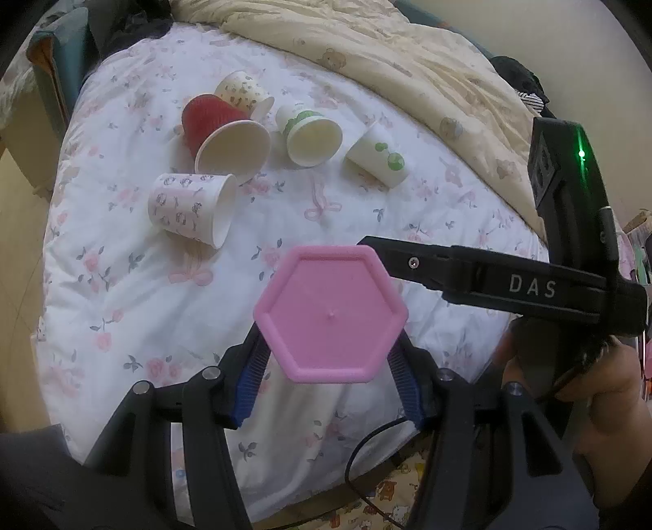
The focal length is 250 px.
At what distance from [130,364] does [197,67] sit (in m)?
0.511

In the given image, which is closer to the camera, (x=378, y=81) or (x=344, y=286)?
(x=344, y=286)

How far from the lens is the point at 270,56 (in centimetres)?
41.4

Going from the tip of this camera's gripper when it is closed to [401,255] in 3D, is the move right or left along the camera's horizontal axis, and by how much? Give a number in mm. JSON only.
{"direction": "right", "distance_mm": 35}

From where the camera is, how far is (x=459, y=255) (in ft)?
0.284

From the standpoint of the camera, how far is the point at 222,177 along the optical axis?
0.191m

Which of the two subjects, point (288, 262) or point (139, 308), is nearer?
point (288, 262)

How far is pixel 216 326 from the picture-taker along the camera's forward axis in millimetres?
200

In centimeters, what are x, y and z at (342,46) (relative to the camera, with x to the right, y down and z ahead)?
(3.1, -46.3, 39.4)

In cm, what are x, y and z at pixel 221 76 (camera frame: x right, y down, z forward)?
(-19.8, -34.5, 34.3)

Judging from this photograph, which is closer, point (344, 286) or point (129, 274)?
point (344, 286)

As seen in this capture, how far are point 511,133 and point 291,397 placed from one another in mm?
788

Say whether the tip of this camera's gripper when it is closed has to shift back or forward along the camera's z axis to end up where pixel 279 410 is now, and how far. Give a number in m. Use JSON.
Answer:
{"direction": "forward", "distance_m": 0.051}

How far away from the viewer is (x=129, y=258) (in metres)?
0.192

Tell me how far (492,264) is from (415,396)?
55mm

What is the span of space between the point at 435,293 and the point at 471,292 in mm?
215

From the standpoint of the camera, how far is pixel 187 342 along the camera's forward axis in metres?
0.185

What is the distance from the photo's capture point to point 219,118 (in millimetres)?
203

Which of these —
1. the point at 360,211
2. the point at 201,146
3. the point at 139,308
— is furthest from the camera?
the point at 360,211

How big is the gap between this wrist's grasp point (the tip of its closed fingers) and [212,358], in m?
0.123

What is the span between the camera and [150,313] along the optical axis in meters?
0.181

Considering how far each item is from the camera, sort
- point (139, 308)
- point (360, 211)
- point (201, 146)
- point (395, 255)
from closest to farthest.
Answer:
point (395, 255) → point (139, 308) → point (201, 146) → point (360, 211)

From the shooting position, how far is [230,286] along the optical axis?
0.220 metres

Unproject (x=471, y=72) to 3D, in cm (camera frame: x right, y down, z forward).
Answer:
(44.8, -58.9, 51.8)

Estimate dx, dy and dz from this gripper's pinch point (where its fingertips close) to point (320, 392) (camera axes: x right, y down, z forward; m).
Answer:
(-0.006, 0.080, 0.069)

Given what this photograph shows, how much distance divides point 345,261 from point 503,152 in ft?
1.840

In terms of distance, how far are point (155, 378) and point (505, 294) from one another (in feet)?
0.799
